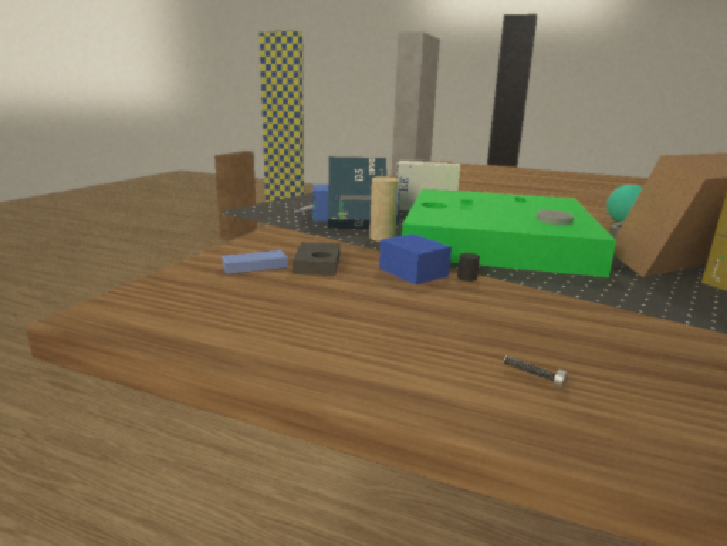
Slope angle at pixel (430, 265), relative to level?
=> about 90 deg
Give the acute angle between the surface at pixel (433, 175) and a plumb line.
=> about 0 deg
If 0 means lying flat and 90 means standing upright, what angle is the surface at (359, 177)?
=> about 48 deg
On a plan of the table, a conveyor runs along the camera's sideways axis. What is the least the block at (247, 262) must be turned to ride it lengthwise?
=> about 23 deg
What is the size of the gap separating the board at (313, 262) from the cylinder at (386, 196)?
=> about 0.07m
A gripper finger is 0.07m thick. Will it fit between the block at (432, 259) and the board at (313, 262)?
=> no
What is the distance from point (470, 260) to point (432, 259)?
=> about 0.04m
